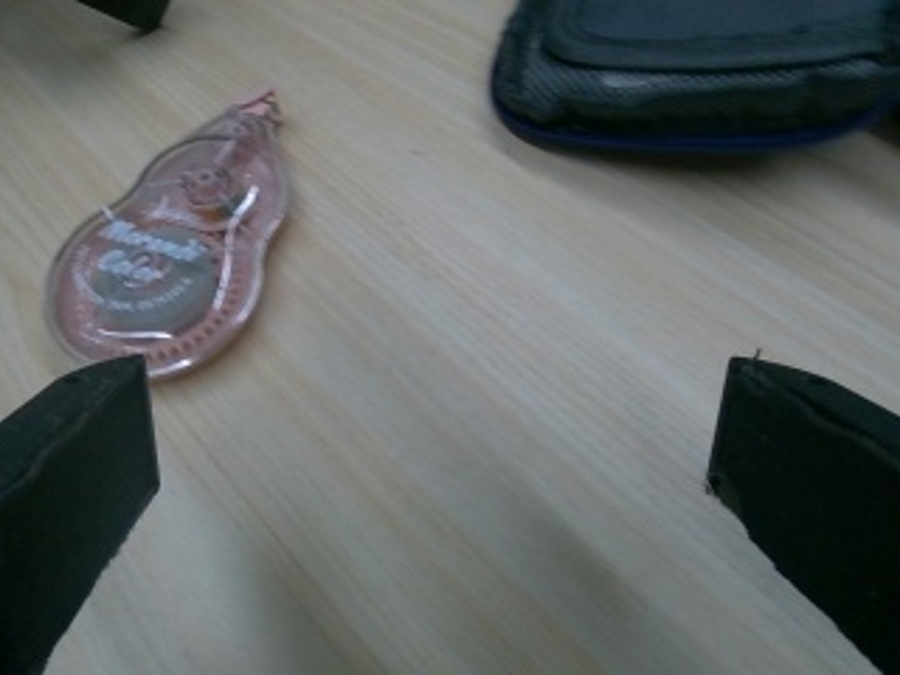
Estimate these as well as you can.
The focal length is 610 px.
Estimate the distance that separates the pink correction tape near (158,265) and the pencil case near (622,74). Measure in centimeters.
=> 12.9 centimeters
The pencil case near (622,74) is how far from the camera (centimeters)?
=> 16.0 centimeters
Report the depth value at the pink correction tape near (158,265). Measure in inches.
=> 5.9 inches
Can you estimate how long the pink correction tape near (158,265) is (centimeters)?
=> 7.2 centimeters
